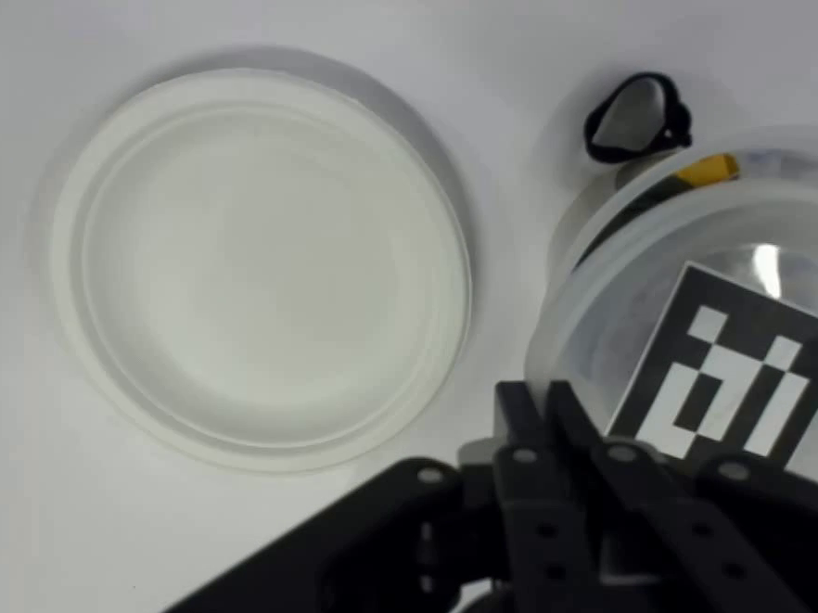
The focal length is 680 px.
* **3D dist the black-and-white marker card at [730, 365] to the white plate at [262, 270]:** 6 inches
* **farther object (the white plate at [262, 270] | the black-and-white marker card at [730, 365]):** The white plate
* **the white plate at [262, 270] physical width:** 6 inches
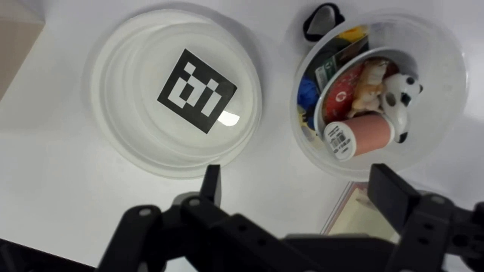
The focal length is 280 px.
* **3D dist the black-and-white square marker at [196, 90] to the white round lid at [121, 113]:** 3 inches
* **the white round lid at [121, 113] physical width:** 6 inches
